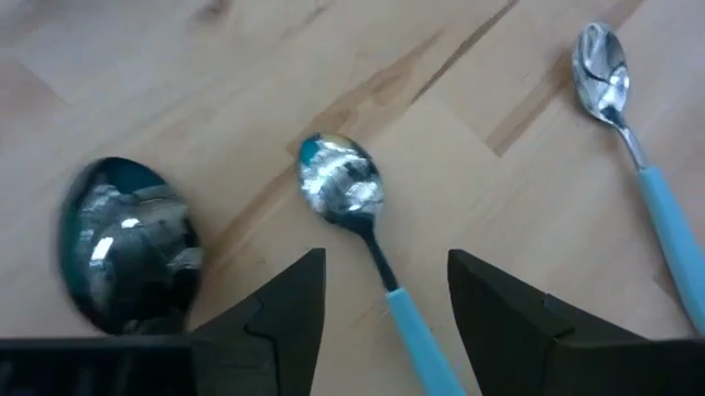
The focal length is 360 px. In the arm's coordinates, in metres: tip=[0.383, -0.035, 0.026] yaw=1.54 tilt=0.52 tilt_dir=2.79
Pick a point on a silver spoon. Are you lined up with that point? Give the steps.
Silver spoon: pixel (344, 191)
Where the gripper would land: (371, 261)
Error right in the image ≈ -0.010 m
Error up in the image ≈ 0.026 m
Image right, in the arm's axes = (cos(yaw), sin(yaw)) = (cos(1.54), sin(1.54)) = (0.031, 1.000)
Image up, in the arm's axes = (-sin(yaw), cos(yaw)) = (-1.000, 0.031)
Move = error right · image right + error up · image up = -0.010 · (0.031, 1.000) + 0.026 · (-1.000, 0.031) = (-0.026, -0.009) m
Target = tip + move = (0.383, -0.035) + (-0.026, -0.009) = (0.357, -0.044) m
Distance to move = √((-0.026)² + (-0.009)²) = 0.028 m
Lined up (within 0.02 m)? 0.028 ≥ 0.02, so no
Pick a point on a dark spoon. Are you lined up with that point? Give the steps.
Dark spoon: pixel (130, 242)
Where the gripper would land: (371, 261)
Error right in the image ≈ -0.082 m
Error up in the image ≈ 0.006 m
Image right, in the arm's axes = (cos(yaw), sin(yaw)) = (cos(1.54), sin(1.54)) = (0.031, 1.000)
Image up, in the arm's axes = (-sin(yaw), cos(yaw)) = (-1.000, 0.031)
Move = error right · image right + error up · image up = -0.082 · (0.031, 1.000) + 0.006 · (-1.000, 0.031) = (-0.009, -0.082) m
Target = tip + move = (0.383, -0.035) + (-0.009, -0.082) = (0.374, -0.117) m
Distance to move = √((-0.009)² + (-0.082)²) = 0.082 m
Lined up (within 0.02 m)? 0.082 ≥ 0.02, so no
